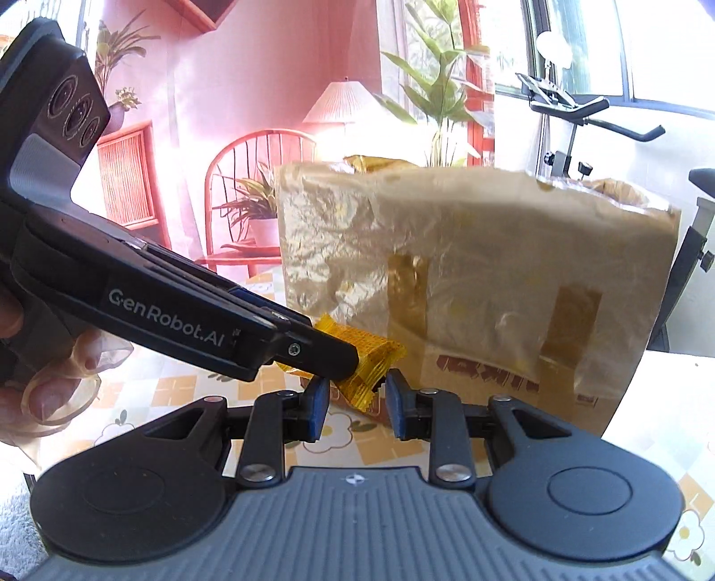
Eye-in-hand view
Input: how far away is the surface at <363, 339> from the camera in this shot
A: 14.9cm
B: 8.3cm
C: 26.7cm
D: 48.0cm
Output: A
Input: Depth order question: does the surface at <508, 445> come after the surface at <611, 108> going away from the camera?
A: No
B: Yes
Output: A
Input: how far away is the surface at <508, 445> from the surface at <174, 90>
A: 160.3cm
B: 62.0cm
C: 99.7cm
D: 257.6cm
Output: C
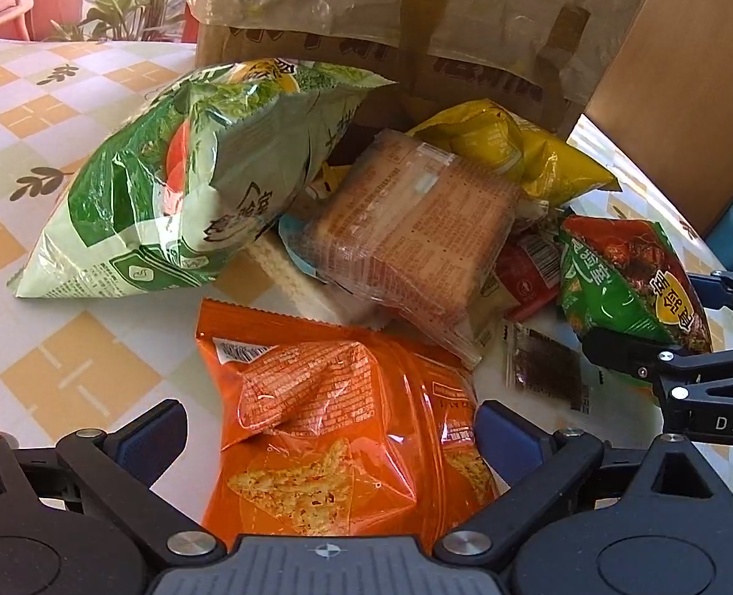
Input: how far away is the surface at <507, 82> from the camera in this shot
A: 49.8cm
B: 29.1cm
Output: B
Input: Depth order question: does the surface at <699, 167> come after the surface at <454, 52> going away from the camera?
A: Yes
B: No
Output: A
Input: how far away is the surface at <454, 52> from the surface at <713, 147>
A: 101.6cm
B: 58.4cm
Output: B
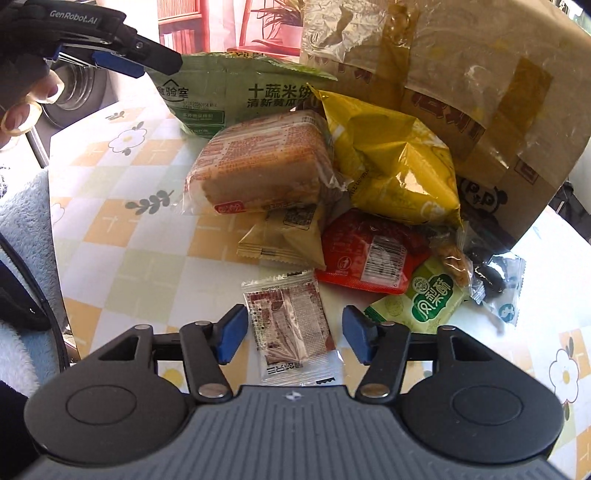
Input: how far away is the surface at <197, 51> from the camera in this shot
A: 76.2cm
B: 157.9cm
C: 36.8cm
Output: A
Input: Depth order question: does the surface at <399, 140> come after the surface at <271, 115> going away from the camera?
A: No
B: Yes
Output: A
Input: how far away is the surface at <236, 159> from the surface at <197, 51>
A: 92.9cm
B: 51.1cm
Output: A
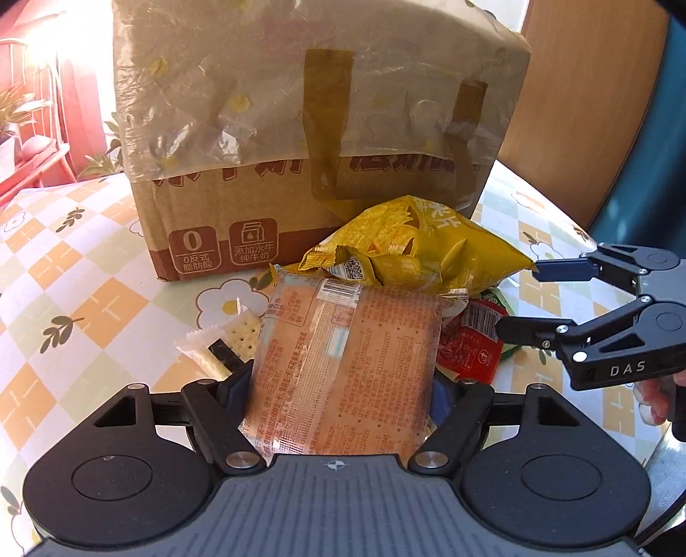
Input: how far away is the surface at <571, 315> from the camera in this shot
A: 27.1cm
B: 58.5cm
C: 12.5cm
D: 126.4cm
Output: A
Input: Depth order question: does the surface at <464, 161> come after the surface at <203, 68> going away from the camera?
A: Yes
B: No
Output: A
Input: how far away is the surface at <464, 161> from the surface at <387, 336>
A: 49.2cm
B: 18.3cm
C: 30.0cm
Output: B
